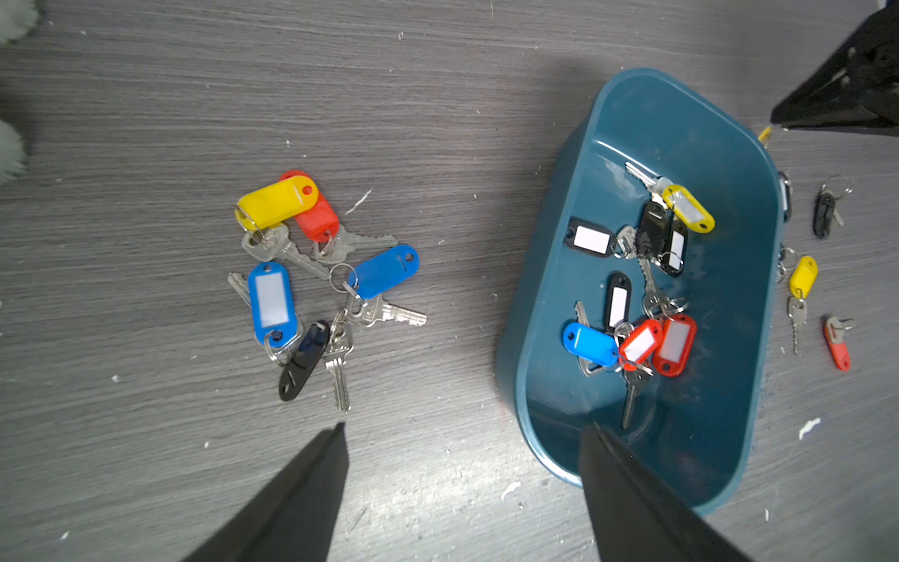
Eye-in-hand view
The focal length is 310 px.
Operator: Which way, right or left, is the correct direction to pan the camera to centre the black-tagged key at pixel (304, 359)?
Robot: left
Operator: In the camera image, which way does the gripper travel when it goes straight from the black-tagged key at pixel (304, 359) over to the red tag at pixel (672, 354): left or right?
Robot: right
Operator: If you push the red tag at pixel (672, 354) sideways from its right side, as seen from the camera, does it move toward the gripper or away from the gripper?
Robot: toward the gripper
